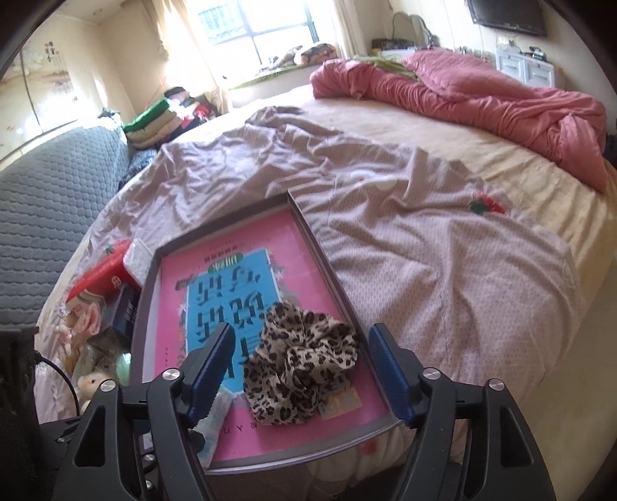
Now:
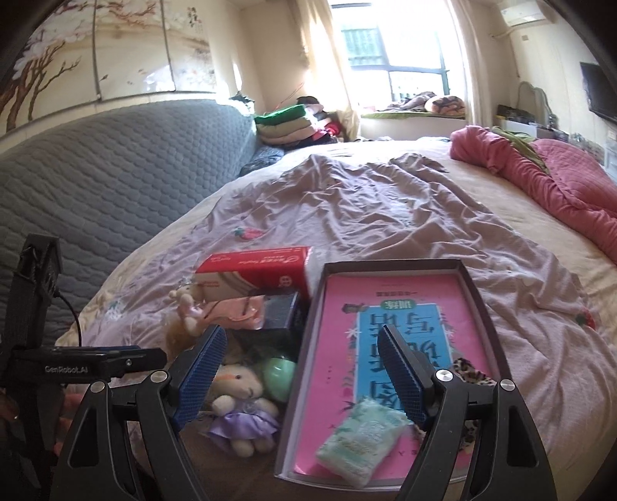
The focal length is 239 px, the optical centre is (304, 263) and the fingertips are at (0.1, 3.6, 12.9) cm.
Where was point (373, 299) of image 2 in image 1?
[201, 266]
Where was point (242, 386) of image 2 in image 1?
[95, 388]
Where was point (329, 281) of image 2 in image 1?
[164, 265]
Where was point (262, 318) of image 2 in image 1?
[98, 322]
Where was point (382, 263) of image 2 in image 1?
[205, 227]
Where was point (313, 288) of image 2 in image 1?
[142, 278]
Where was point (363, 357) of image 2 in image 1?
[191, 330]
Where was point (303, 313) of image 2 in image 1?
[135, 305]
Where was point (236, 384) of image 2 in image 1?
[91, 388]
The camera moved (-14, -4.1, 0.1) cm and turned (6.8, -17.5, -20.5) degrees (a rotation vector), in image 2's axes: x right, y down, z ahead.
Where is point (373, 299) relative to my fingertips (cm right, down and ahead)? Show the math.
In image 1: (201, 266)
Lens distortion: too large to triangulate
Estimated depth ≈ 32.5 cm
Right of the camera ≈ 9.7 cm
Down from the camera ≈ 5.0 cm
From the fingertips = (right, down, depth) - fingertips = (9.7, 5.0, 32.5) - (0.1, 3.6, 12.9) = (9.6, 1.4, 19.6) cm
Between the fingers? no
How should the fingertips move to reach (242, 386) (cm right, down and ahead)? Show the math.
In image 1: (95, 388)
Lens distortion: too large to triangulate
Estimated depth ≈ 19.8 cm
Right of the camera ≈ -5.8 cm
Down from the camera ≈ 11.6 cm
From the fingertips = (right, down, depth) - fingertips = (-5.8, 11.6, 19.8) - (0.1, 3.6, 12.9) = (-5.9, 8.0, 6.9) cm
Between the fingers? no
